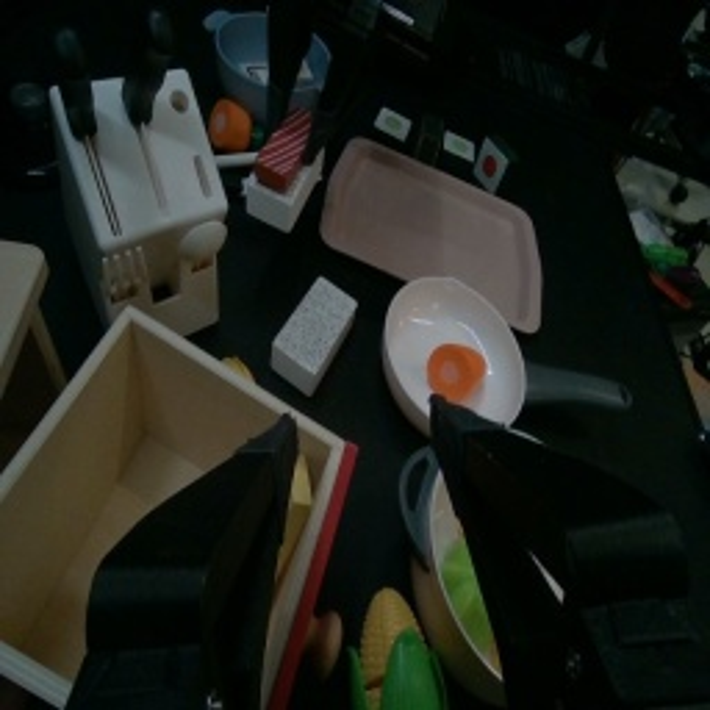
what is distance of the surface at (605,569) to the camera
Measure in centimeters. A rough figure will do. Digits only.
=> 7
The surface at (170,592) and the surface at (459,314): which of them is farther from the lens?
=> surface at (459,314)
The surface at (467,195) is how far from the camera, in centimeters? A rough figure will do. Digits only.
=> 53
